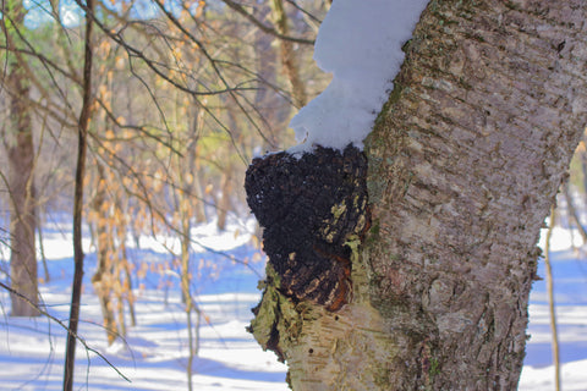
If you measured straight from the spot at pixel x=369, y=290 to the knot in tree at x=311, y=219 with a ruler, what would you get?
~14.3 cm.
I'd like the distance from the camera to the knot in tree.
~95.8 cm.
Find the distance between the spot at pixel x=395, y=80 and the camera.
~98.0 cm.
